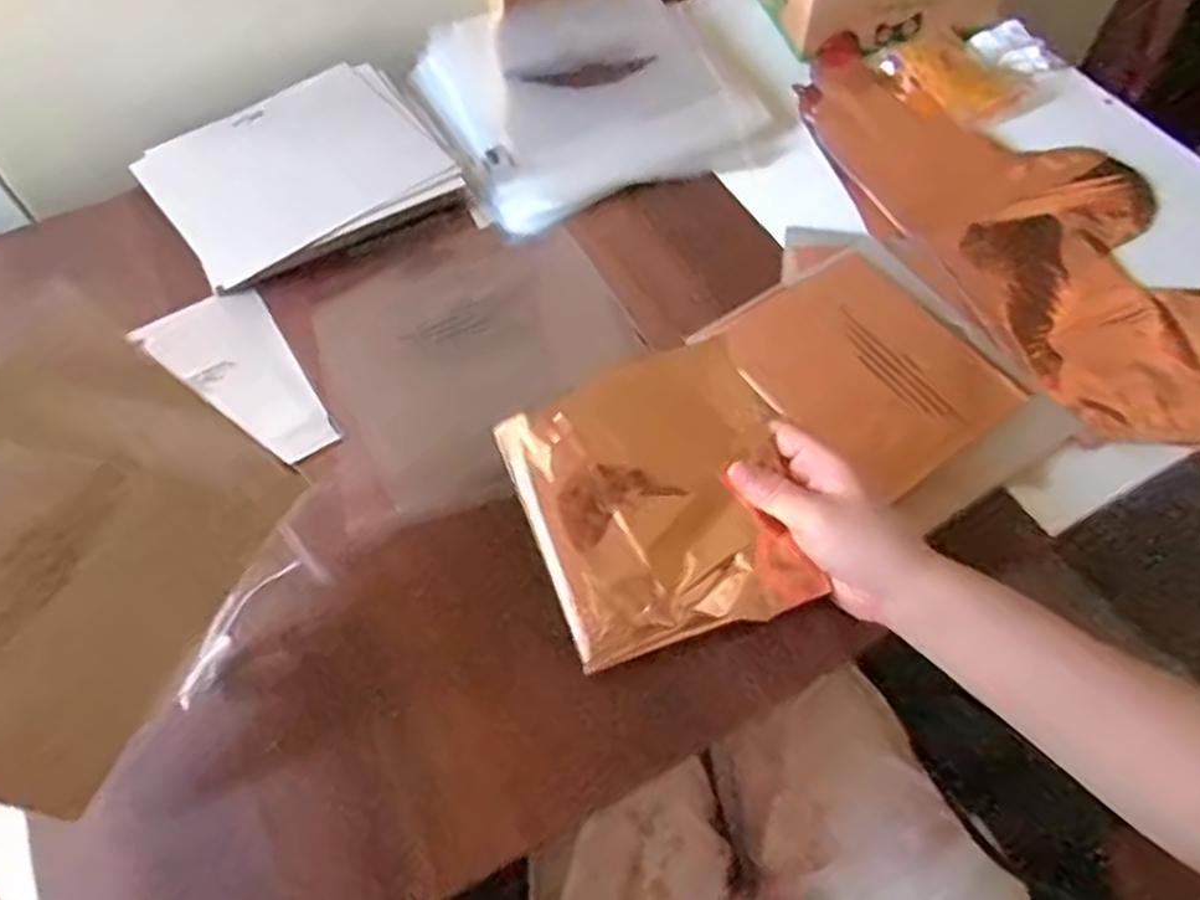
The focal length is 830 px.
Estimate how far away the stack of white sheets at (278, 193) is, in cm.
63.7
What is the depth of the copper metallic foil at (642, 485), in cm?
45.5
